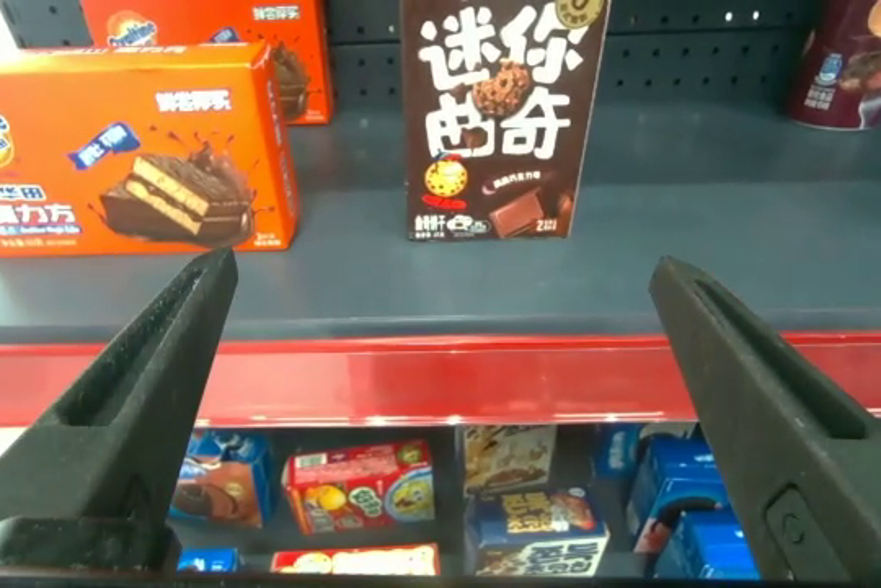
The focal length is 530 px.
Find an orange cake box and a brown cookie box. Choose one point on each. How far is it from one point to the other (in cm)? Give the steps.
Orange cake box: at (126, 157), depth: about 27.1 cm
Brown cookie box: at (508, 116), depth: about 25.1 cm
Offset across the image: about 19.2 cm
Depth offset = 27.1 - 25.1 = 2.0 cm
Total distance = sqrt(offset across the image^2 + depth offset^2) = sqrt(19.2^2 + 2.0^2) = 19.3 cm
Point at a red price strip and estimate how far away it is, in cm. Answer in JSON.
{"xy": [418, 376], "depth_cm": 24.9}
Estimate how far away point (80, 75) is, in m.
0.249
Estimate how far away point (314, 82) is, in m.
0.424
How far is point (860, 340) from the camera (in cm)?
23.8
